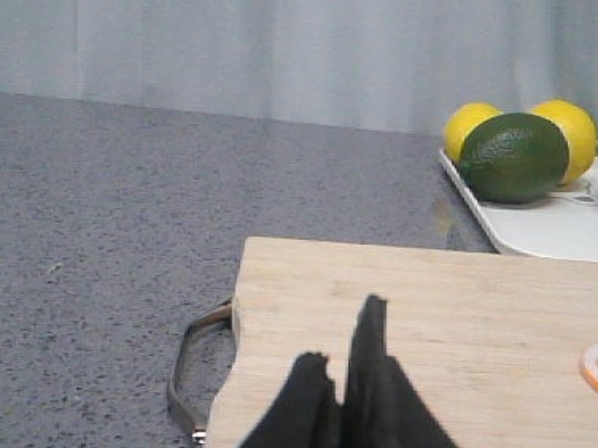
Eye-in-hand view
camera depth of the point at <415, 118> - 30.5 in
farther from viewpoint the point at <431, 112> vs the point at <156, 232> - the point at <431, 112>
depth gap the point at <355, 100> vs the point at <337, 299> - 16.2 in
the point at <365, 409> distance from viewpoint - 4.2 in
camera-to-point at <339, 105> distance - 30.4 in
